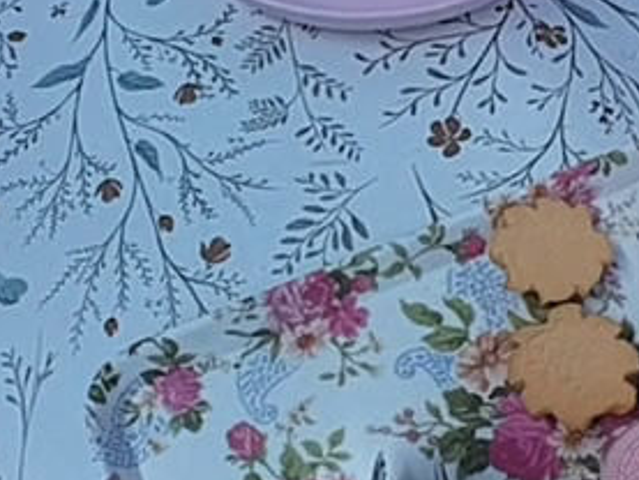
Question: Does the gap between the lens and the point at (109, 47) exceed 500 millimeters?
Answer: No

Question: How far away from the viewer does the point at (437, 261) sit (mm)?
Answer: Roughly 283 millimeters

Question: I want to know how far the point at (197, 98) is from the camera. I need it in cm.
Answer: Roughly 34.1 centimeters

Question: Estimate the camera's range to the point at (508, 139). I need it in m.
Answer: Roughly 0.313 meters

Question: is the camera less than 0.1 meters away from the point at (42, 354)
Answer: No

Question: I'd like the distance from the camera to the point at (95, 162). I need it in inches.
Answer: Roughly 12.9 inches

